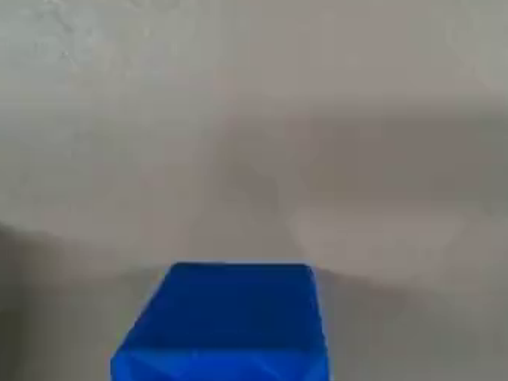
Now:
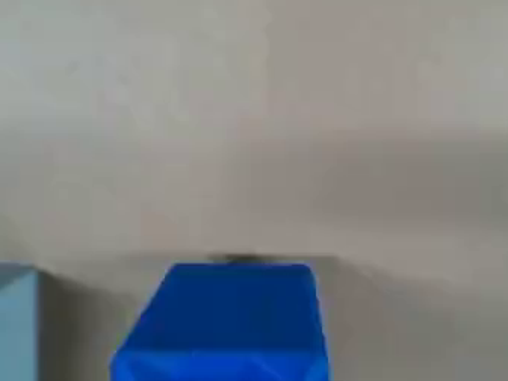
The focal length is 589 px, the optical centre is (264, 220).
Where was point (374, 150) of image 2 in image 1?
[356, 50]
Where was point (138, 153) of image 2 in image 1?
[78, 70]
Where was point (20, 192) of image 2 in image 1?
out of view
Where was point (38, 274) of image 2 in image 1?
out of view
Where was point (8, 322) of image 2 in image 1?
out of view
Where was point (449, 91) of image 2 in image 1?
out of view
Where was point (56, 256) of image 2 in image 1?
out of view
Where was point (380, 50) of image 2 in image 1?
out of view
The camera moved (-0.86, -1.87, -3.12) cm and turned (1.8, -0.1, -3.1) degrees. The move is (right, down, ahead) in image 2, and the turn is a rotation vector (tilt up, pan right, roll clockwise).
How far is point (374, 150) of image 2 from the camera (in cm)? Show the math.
Same point in image 1: (356, 50)
Lens distortion: small
Corrected for the turn = (356, 50) rotated by (-1.8, 0.1, 3.1) degrees = (365, 75)
Disparity in y = 75 - 150 = -75 px
Pixels from centre = 75 - 220 = -145 px
Depth = (focal length * move down - pixels from centre * move ahead) / disparity = (589 * (-1.87) - (-145) * (-3.12)) / (-75) = (-1101.43 - 452.4) / (-75) = -1553.83 / (-75) = 20.7 cm
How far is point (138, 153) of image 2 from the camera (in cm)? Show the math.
Same point in image 1: (78, 70)
Lens distortion: small
Corrected for the turn = (78, 70) rotated by (-1.8, 0.1, 3.1) degrees = (88, 80)
Disparity in y = 80 - 153 = -73 px
Pixels from centre = 80 - 220 = -140 px
Depth = (focal length * move down - pixels from centre * move ahead) / disparity = (589 * (-1.87) - (-140) * (-3.12)) / (-73) = (-1101.43 - 436.8) / (-73) = -1538.23 / (-73) = 21.1 cm
